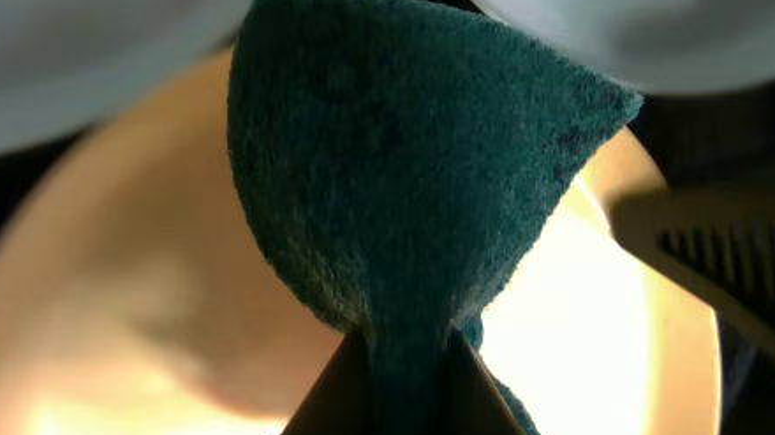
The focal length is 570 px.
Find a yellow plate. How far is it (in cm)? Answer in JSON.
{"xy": [103, 333], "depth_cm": 12.4}
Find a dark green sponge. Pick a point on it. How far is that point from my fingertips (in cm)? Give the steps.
Where the fingertips would meet: at (398, 360), depth ~ 9.5 cm
Dark green sponge: at (400, 140), depth ~ 8.4 cm
Forward = object depth - fingertip depth = 8.4 - 9.5 = -1.1 cm
Right of the fingertips ~ 0.1 cm
Down from the fingertips ~ -3.6 cm
Straight-line distance = sqrt(forward**2 + right**2 + down**2) = sqrt((-1.1)**2 + 0.1**2 + (-3.6)**2) = 3.8 cm
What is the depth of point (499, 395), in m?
0.070
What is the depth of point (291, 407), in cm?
13.7
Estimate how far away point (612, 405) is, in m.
0.169
